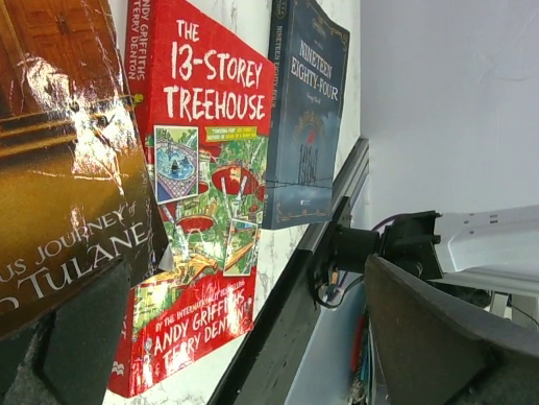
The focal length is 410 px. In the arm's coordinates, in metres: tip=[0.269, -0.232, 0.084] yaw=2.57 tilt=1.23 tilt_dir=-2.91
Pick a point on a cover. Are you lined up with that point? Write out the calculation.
Cover: pixel (200, 85)
Spot straight below the gripper: (151, 253)
Offset right in the picture: about 0.064 m
Offset up in the picture: about 0.078 m
Picture right, in the arm's axes = (cos(yaw), sin(yaw)) = (cos(2.57), sin(2.57)) = (-0.841, 0.541)
Picture up, in the arm's axes = (-sin(yaw), cos(yaw)) = (-0.541, -0.841)
Move = offset right * picture right + offset up * picture up = 0.064 * (-0.841, 0.541) + 0.078 * (-0.541, -0.841) = (-0.096, -0.031) m
Target = tip + move = (0.269, -0.232) + (-0.096, -0.031) = (0.173, -0.263) m
Length of the move = sqrt((-0.096)^2 + (-0.031)^2) = 0.101 m
Lined up (within 0.02 m)? 0.101 >= 0.02, so no
